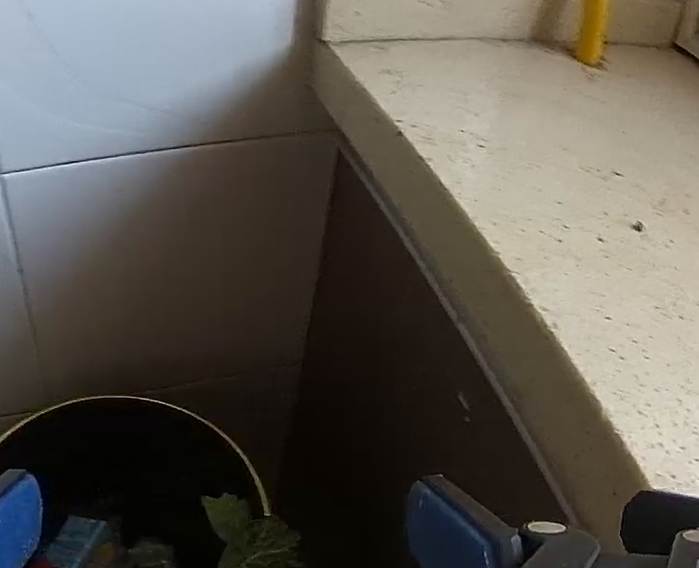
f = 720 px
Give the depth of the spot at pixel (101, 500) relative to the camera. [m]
Depth: 0.540 metres.
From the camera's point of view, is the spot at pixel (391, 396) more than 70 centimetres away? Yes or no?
no
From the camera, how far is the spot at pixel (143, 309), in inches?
Maybe 19.1 inches.
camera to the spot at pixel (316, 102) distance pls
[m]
It's 0.424 metres away.
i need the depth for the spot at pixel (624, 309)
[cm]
26.4 centimetres, roughly.
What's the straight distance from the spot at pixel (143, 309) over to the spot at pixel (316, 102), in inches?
My estimate is 7.4 inches.
